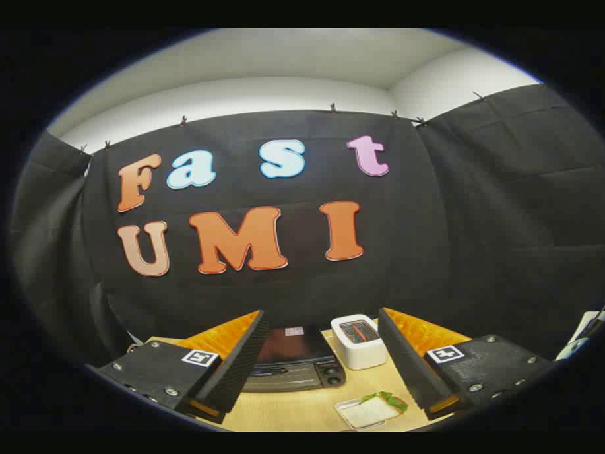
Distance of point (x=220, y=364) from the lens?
Maybe 7.2cm.
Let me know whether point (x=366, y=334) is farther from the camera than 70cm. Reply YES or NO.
NO
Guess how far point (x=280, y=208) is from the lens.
Point (x=280, y=208) sits about 85.4cm away.
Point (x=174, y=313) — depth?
Depth: 77.0cm.
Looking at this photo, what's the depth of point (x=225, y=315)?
79.6cm from the camera.
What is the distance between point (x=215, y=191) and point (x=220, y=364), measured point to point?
~85.1cm
